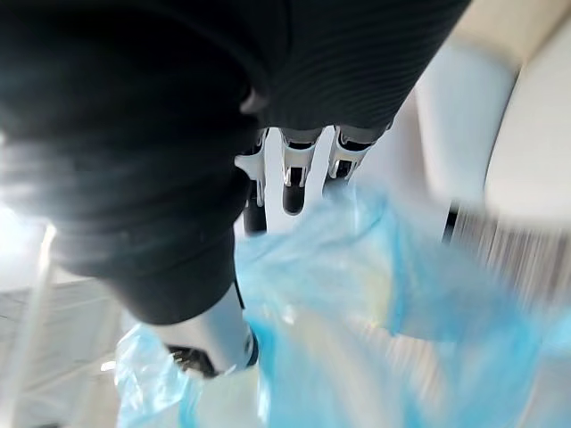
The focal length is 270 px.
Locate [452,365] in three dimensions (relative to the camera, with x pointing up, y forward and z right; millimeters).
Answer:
(-78, 149, 97)

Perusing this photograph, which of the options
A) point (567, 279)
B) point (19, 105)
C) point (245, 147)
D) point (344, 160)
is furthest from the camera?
point (567, 279)

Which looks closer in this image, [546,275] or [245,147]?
[245,147]

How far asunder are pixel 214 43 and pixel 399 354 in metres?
0.162

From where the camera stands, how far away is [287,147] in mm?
107

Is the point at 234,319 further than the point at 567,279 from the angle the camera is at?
No

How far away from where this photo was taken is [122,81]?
0.038 meters

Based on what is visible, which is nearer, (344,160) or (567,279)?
(344,160)

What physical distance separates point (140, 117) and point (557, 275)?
1206 millimetres

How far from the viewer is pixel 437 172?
863 mm

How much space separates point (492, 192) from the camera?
0.715 metres

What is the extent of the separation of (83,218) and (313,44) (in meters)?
0.047

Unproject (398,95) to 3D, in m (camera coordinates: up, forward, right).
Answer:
(0.034, 0.070, 0.031)

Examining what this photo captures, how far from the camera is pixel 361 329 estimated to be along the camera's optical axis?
139 millimetres

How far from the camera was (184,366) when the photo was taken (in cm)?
7.0

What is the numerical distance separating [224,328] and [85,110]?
5.2cm

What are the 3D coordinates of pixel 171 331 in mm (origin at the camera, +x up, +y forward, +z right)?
(-25, 65, -26)

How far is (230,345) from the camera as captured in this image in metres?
0.067

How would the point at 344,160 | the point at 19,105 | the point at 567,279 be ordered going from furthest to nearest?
the point at 567,279, the point at 344,160, the point at 19,105

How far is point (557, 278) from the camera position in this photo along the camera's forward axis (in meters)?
0.826

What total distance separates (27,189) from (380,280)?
0.488ft

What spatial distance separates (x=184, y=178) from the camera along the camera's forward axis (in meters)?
0.048

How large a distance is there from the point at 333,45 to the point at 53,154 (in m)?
0.046
